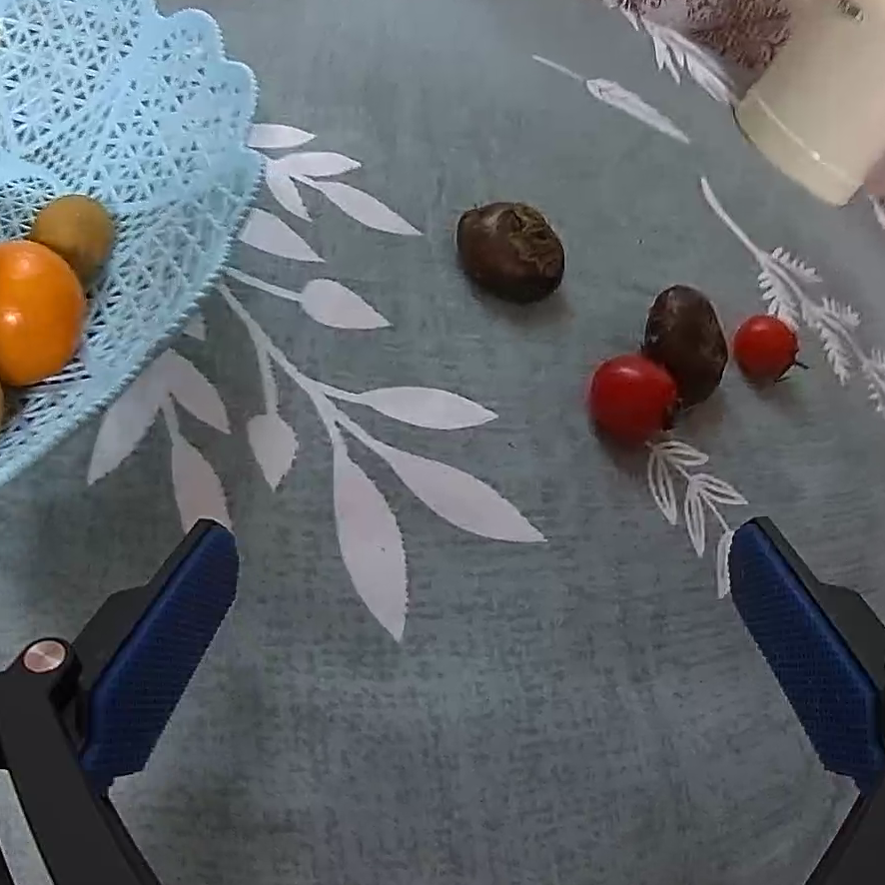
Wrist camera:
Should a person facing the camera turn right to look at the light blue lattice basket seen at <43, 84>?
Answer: yes
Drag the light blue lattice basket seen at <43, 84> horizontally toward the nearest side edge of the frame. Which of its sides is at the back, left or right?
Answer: right
